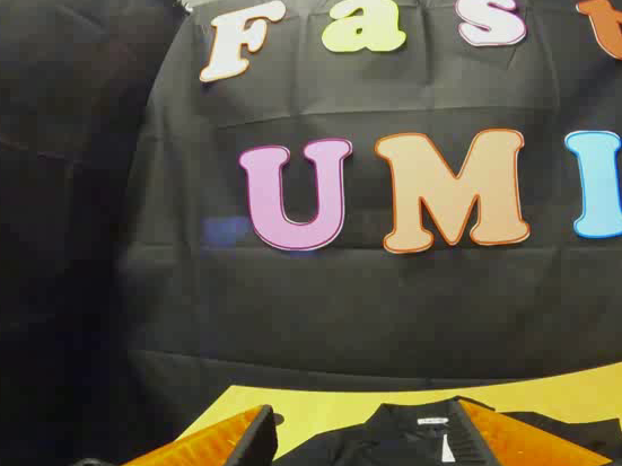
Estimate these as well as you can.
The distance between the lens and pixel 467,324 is 0.736 m.
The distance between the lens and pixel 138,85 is 0.880 m.
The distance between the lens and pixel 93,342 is 0.732 m.
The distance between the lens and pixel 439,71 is 0.768 m.
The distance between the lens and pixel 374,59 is 0.810 m.
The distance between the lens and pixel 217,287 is 0.870 m.
